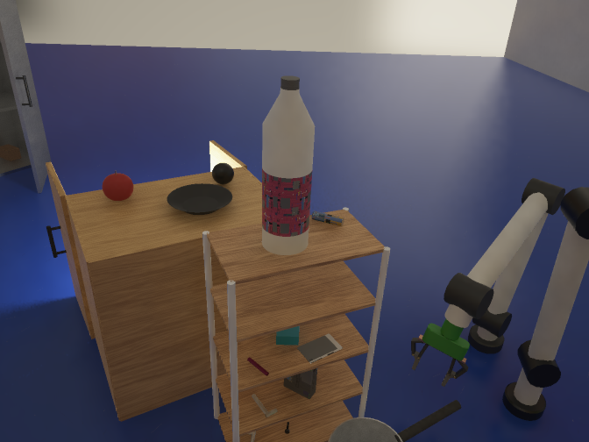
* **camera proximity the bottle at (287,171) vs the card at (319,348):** the bottle
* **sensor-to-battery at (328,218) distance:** 1004 millimetres
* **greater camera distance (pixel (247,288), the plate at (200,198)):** the plate at (200,198)
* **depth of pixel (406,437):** 1077 millimetres
